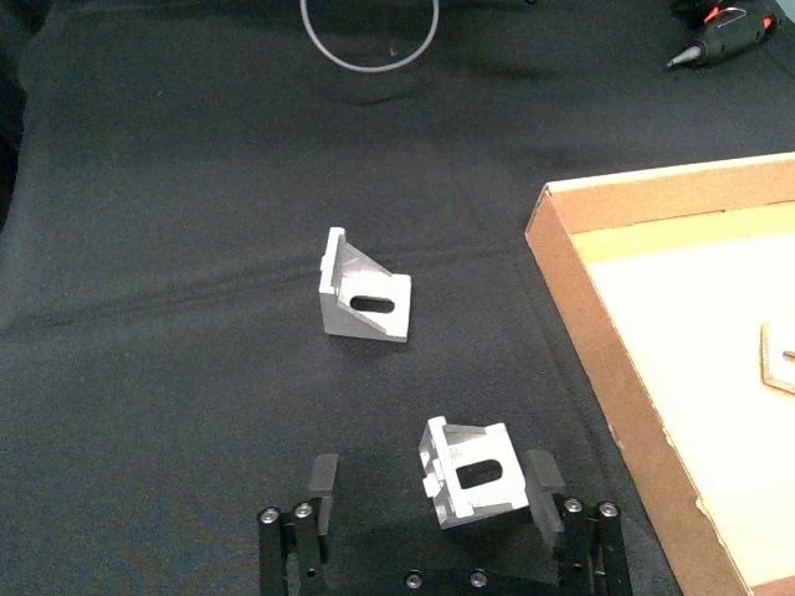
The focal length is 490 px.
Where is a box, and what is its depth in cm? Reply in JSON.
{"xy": [666, 263], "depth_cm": 27.4}
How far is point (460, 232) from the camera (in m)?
0.276
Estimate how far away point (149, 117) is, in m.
0.307
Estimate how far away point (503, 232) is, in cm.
27.8
